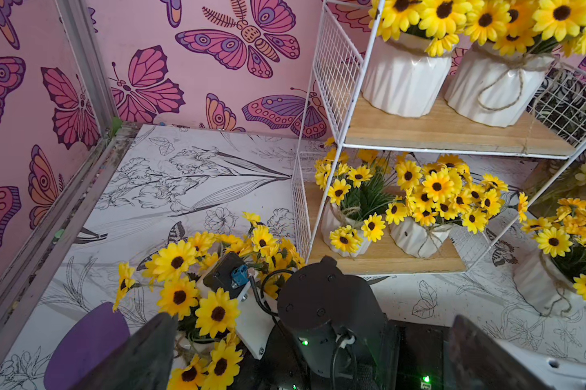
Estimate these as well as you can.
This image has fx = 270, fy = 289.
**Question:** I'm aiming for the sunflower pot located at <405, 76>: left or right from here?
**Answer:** right

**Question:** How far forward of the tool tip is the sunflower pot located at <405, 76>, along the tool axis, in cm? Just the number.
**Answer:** 24.3

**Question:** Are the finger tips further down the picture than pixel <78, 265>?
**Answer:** yes

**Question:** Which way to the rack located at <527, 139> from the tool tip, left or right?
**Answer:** right

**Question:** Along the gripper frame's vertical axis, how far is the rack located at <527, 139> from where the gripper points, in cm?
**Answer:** down 2.6

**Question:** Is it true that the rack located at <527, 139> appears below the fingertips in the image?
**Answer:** no

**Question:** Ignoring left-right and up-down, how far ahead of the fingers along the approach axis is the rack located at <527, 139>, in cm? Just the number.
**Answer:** 25.1

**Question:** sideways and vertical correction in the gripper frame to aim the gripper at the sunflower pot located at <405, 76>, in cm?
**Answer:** right 9.9 and up 4.4

